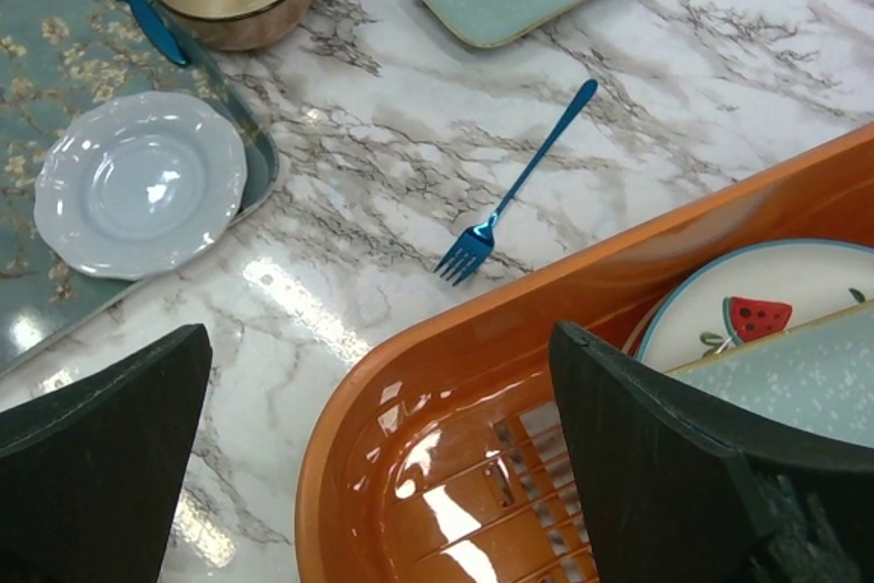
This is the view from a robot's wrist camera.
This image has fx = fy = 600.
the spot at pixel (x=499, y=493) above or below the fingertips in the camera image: below
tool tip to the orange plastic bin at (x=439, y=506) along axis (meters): 0.03
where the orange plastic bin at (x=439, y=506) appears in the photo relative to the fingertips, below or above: below
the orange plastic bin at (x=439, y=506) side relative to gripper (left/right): right
